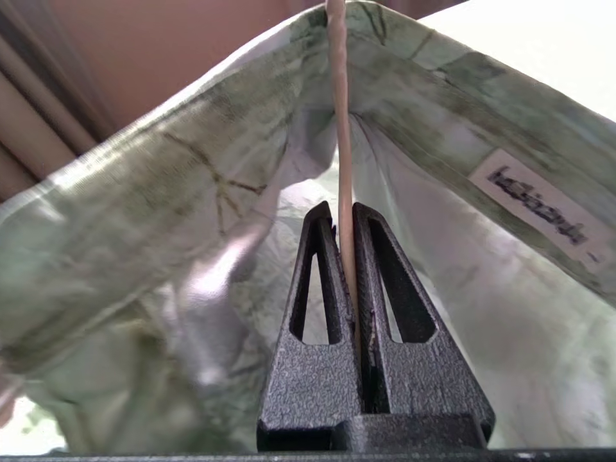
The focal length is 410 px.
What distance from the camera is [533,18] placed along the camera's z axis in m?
0.553

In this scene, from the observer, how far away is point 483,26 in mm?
573

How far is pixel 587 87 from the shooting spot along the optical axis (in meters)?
0.434

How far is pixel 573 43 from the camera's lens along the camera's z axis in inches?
19.44

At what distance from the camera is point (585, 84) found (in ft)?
1.443

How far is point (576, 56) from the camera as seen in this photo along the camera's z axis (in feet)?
1.559

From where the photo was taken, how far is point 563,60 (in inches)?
18.83
